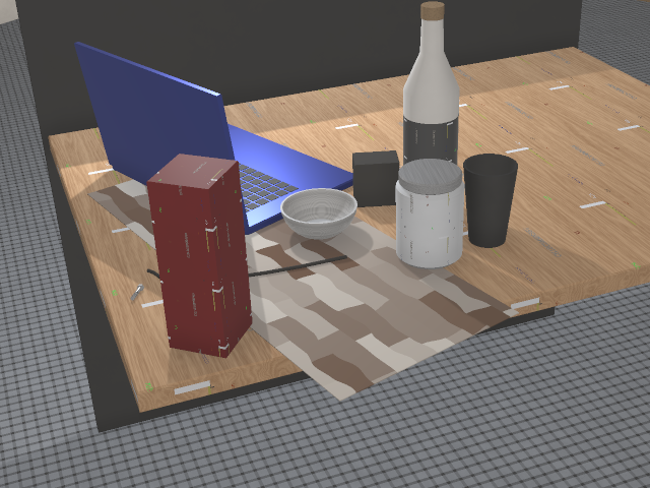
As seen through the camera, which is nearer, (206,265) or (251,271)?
(206,265)

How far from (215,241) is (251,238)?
0.318m

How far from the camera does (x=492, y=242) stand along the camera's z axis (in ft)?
4.385

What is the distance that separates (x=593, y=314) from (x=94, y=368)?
116.6 centimetres

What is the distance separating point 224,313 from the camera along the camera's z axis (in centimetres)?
111.9

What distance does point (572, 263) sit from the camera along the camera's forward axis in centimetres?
129.8

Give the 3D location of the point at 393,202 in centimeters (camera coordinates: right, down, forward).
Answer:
(10.0, -6.0, 145.8)

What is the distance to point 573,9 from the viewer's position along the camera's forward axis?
6.590ft

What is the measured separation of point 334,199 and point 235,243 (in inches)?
12.92

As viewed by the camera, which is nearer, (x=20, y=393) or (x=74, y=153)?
(x=74, y=153)

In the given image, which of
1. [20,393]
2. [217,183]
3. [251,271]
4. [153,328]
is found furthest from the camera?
[20,393]

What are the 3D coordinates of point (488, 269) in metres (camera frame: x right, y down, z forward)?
(0.211, 0.034, 1.292)

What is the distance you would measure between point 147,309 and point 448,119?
0.470 m

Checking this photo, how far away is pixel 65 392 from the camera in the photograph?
2.184 metres

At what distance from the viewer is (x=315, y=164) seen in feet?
5.135

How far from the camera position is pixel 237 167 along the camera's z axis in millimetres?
1096

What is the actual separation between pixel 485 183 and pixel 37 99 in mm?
833

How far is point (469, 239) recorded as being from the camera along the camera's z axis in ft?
4.451

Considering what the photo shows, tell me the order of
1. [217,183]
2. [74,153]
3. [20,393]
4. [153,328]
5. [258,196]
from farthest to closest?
[20,393] → [74,153] → [258,196] → [153,328] → [217,183]

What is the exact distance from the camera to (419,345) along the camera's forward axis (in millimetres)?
1150

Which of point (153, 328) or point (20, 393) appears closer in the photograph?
point (153, 328)

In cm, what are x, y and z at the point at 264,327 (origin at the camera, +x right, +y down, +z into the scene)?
(-7.2, 10.0, 119.3)

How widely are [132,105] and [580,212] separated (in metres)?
0.663
